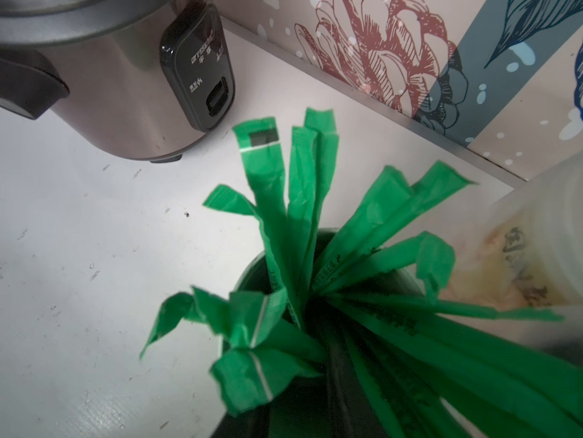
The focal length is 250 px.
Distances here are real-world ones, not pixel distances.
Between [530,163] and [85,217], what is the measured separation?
1.877 ft

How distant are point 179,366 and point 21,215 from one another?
0.247 metres

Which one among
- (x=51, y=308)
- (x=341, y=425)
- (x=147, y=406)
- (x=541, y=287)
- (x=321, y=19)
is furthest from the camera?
(x=321, y=19)

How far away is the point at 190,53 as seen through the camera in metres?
0.206

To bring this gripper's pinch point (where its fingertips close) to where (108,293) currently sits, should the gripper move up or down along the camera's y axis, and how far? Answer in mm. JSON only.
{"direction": "down", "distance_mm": 24}

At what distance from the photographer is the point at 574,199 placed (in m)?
0.117

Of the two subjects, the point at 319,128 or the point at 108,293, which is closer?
the point at 319,128

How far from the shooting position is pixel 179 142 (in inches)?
10.77

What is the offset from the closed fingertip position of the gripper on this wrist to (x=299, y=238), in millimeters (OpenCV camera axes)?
(0, -42, 8)

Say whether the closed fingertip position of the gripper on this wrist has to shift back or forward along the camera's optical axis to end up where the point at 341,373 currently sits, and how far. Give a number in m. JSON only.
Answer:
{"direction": "back", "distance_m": 0.019}

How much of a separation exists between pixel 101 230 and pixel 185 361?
0.552 feet

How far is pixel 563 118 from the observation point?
0.885 ft

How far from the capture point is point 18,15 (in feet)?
0.483

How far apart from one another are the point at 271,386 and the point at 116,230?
30.0cm

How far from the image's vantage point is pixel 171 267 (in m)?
0.277

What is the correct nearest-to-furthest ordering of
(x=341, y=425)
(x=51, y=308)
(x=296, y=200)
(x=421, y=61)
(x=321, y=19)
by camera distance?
(x=341, y=425) → (x=296, y=200) → (x=51, y=308) → (x=421, y=61) → (x=321, y=19)

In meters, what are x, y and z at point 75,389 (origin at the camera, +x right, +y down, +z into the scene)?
(-0.204, 0.150, 0.241)

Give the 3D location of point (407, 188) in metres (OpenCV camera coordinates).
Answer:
(0.045, -0.011, 0.093)

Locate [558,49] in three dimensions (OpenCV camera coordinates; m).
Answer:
(0.266, -0.158, 0.233)

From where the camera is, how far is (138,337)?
0.255 m

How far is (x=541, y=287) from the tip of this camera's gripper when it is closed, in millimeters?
138

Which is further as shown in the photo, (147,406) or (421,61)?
(421,61)

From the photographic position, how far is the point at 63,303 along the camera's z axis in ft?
0.866

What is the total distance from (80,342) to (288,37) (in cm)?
46.0

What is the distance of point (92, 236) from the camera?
0.939 ft

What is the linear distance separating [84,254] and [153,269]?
0.079m

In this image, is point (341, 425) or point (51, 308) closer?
point (341, 425)
